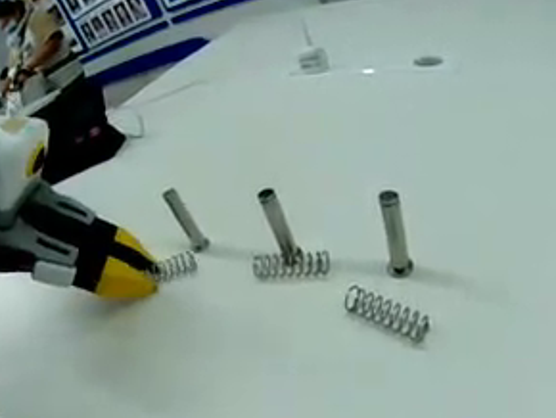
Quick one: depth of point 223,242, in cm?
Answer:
32.9 centimeters.
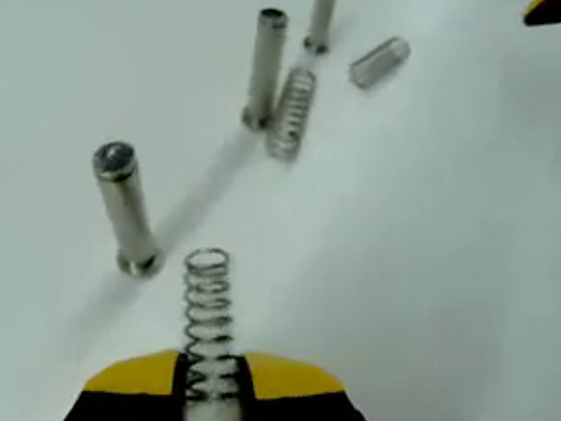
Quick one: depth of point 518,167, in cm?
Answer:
20.5 centimeters.
